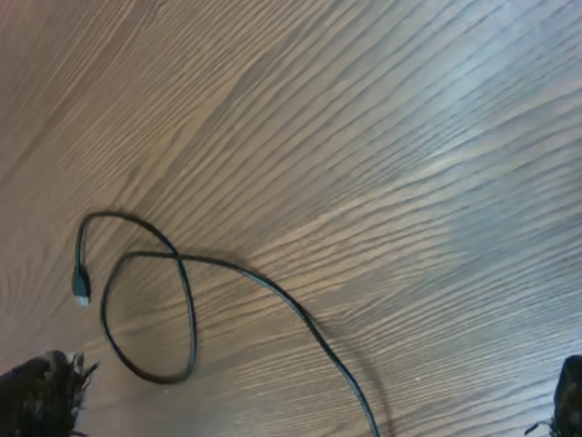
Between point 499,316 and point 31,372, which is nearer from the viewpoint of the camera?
point 31,372

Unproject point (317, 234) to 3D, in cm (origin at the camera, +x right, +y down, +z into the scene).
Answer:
(2.1, 1.2, 36.3)

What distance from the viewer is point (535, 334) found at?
301mm

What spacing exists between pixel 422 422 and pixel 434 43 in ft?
0.91

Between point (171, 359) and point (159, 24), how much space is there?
1.050ft

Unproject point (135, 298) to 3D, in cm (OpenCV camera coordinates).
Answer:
(-15.6, 8.1, 50.1)

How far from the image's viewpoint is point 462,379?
0.34m

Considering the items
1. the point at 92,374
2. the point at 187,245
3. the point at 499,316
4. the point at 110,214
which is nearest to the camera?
the point at 499,316

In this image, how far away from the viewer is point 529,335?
30.4 cm

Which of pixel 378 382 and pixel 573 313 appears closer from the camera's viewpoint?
pixel 573 313

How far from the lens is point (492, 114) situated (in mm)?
274

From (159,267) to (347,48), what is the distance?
0.906 feet

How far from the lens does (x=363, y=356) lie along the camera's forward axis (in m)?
0.38

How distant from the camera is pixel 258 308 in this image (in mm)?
418

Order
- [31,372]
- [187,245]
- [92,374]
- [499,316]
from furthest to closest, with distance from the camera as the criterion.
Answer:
[92,374] > [187,245] > [499,316] > [31,372]

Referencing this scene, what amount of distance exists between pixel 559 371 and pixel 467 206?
123mm

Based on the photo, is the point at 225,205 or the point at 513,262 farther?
the point at 225,205

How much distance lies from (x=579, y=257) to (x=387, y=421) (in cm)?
20.2

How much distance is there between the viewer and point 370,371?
0.38 metres

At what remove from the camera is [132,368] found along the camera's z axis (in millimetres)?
540

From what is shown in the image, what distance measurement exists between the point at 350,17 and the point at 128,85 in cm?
21.2

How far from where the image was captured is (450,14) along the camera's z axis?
269 mm

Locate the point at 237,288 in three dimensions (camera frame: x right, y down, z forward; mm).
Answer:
(-45, 60, 423)
